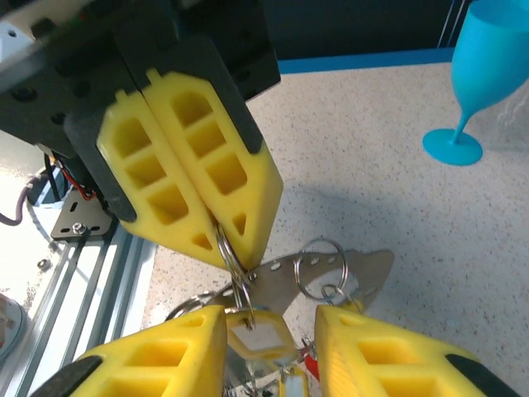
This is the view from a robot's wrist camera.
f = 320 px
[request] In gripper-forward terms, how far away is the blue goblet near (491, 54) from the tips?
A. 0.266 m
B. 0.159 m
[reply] A
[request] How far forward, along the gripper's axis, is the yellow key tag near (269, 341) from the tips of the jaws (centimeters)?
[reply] 1.3 cm
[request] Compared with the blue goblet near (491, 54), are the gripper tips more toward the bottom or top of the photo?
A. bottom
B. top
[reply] A
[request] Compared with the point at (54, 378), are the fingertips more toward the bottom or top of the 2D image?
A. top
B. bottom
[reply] A
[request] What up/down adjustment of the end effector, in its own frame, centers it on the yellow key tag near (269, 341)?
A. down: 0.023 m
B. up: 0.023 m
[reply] A
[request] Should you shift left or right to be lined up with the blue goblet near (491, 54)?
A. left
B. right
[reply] B
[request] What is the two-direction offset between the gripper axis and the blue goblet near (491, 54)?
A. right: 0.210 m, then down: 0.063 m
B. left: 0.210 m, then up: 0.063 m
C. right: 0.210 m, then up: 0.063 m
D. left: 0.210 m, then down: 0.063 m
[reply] C
